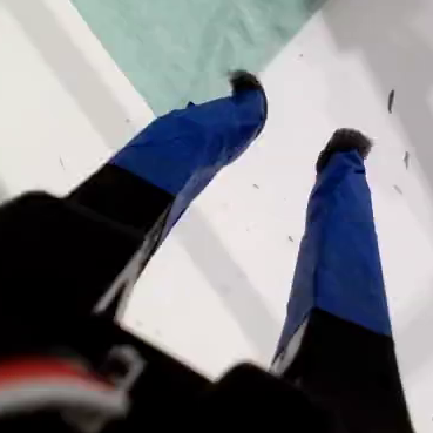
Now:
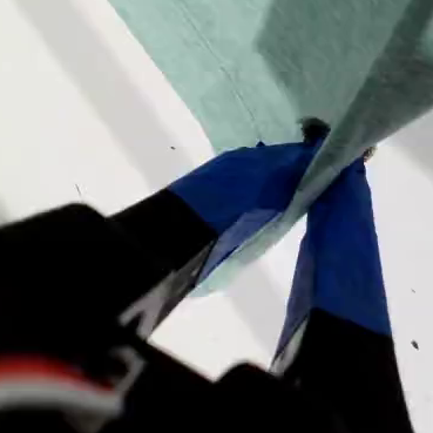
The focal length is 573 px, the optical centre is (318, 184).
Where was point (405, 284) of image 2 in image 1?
[283, 175]
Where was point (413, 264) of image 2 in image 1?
[286, 157]
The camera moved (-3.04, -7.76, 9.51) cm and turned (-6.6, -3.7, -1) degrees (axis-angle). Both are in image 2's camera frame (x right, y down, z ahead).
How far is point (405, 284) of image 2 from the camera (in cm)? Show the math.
Same point in image 1: (283, 175)
Lens distortion: small
Corrected for the turn = (283, 175) rotated by (6.6, 3.7, 1) degrees = (321, 108)
Parallax in y = 108 - 284 = -176 px
Pixels from centre = 108 - 184 = -76 px
Depth = (focal length * move down - pixels from centre * move ahead) / parallax = (573 * (-7.76) - (-76) * 9.51) / (-176) = (-4446.48 - (-722.76)) / (-176) = -3723.72 / (-176) = 21.2 cm
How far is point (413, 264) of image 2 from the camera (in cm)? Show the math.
Same point in image 1: (286, 157)
Lens distortion: small
Corrected for the turn = (286, 157) rotated by (6.6, 3.7, 1) degrees = (324, 90)
Parallax in y = 90 - 264 = -174 px
Pixels from centre = 90 - 184 = -94 px
Depth = (focal length * move down - pixels from centre * move ahead) / parallax = (573 * (-7.76) - (-94) * 9.51) / (-174) = (-4446.48 - (-893.94)) / (-174) = -3552.54 / (-174) = 20.4 cm
